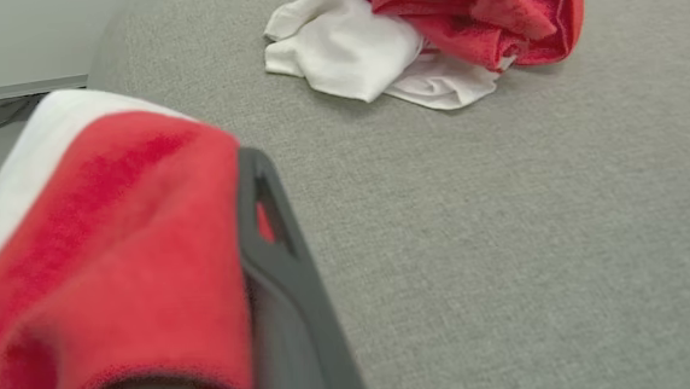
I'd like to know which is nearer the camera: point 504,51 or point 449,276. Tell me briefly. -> Point 449,276 is nearer.
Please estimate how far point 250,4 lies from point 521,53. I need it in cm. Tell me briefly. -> About 19.0 centimeters apart.
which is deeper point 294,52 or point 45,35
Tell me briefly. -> Point 45,35 is the more distant one.
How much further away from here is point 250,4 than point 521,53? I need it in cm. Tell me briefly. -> 7.1 centimeters behind.
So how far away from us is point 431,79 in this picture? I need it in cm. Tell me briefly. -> Its depth is about 33.5 centimeters.
